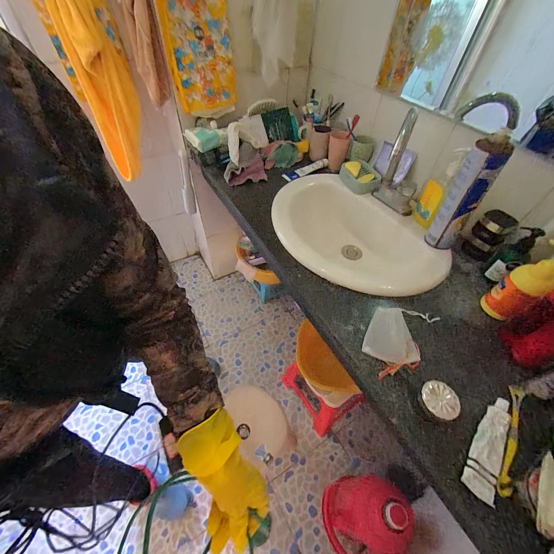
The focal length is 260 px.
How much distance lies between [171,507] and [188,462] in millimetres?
803

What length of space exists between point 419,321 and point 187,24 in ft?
3.009

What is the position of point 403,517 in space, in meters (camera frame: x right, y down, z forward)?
(0.298, 0.565, 0.605)

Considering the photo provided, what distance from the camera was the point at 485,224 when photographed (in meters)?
0.579

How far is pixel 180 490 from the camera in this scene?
2.888 feet

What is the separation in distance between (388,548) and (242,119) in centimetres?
125.4

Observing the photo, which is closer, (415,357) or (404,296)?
(415,357)

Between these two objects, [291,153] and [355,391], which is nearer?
[355,391]

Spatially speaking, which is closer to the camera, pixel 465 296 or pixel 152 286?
pixel 152 286

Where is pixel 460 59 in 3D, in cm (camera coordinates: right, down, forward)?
(128.7, -152.8, 180.8)

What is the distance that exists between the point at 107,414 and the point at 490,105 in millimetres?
1553

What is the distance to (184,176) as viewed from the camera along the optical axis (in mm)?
956

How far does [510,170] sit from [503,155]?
0.172 m

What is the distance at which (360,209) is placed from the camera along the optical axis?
2.567 feet

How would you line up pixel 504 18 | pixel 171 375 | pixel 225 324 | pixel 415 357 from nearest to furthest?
pixel 171 375 < pixel 415 357 < pixel 225 324 < pixel 504 18

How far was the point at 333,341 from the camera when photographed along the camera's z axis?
1.660 ft

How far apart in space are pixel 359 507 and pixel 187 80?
1.264m

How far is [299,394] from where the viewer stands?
3.578 feet

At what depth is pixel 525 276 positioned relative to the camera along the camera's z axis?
0.464 metres

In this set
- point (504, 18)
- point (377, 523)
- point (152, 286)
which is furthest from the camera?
point (504, 18)

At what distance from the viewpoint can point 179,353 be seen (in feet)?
1.091

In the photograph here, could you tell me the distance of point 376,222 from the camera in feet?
2.502

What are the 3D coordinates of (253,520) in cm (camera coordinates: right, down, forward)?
(-3.1, 32.5, 34.4)
